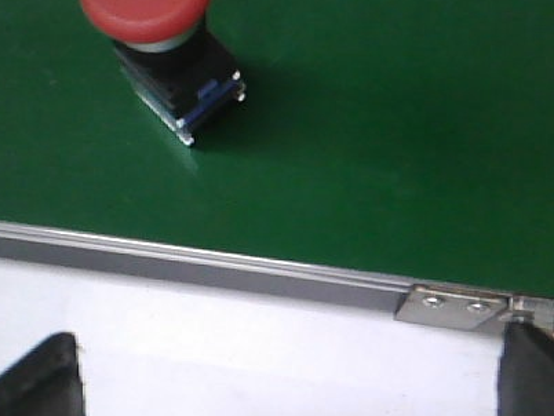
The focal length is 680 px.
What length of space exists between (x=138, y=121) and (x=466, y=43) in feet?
0.43

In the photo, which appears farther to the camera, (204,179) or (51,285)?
(51,285)

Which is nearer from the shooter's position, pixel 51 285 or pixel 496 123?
pixel 496 123

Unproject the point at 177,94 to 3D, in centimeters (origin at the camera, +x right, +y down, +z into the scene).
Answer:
(-3.3, -3.7, 22.2)

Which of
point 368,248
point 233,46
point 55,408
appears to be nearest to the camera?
point 55,408

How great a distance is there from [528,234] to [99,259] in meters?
0.17

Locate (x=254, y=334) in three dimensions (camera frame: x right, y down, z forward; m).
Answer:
(-0.010, 0.057, 0.306)

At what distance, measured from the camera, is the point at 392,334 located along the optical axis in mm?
302

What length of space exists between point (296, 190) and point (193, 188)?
38 millimetres

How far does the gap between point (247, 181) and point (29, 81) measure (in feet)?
0.31

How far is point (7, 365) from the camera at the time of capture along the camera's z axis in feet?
1.01

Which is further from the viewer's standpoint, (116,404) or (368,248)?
(116,404)

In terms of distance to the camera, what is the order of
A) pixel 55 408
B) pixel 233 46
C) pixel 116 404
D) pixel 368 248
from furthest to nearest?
1. pixel 116 404
2. pixel 233 46
3. pixel 368 248
4. pixel 55 408

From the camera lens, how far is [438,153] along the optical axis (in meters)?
0.25

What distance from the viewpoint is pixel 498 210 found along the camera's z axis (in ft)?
0.80

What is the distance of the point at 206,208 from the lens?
0.25 m

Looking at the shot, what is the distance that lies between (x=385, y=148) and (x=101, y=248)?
11.2 cm

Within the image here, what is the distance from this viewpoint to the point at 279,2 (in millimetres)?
274

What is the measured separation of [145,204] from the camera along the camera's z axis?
252 millimetres

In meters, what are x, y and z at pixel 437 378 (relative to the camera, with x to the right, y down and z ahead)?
(0.070, 0.074, 0.296)

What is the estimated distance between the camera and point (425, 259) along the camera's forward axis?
241mm

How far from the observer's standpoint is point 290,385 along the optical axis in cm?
29.9

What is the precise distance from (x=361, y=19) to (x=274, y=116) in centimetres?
5.4
